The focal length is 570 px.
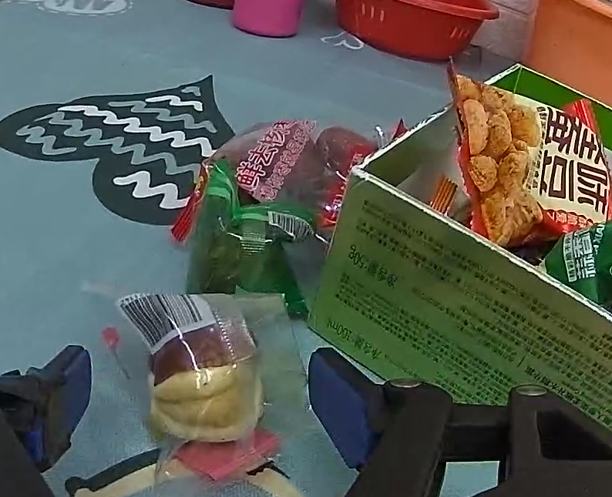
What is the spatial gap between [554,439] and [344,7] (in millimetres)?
509

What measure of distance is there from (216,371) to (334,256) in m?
0.07

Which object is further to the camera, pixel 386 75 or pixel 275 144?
pixel 386 75

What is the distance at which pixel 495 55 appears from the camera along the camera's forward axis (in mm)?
589

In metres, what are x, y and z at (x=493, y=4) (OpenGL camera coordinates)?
(0.203, 0.245, -0.535)

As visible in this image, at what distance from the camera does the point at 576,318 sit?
144 mm

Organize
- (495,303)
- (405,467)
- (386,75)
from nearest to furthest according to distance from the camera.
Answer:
(405,467) < (495,303) < (386,75)

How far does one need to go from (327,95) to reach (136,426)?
0.29m

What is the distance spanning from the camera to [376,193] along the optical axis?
0.17m

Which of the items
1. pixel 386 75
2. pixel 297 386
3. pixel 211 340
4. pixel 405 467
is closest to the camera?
pixel 405 467

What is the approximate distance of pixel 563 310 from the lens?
145 millimetres

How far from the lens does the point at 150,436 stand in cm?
16.2

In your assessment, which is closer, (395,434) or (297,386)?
(395,434)

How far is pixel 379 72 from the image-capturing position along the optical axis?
46.3 cm

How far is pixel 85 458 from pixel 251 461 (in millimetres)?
48

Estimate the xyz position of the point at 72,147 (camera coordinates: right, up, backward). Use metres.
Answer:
(-0.121, 0.053, -0.280)

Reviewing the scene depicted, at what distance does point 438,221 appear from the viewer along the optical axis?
0.16 metres

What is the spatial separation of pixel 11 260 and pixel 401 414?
0.18 metres

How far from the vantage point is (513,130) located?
20.8 cm

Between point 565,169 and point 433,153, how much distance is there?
5.6 centimetres

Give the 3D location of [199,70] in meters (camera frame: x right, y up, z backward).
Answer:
(-0.074, 0.127, -0.392)

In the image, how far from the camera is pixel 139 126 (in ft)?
1.02
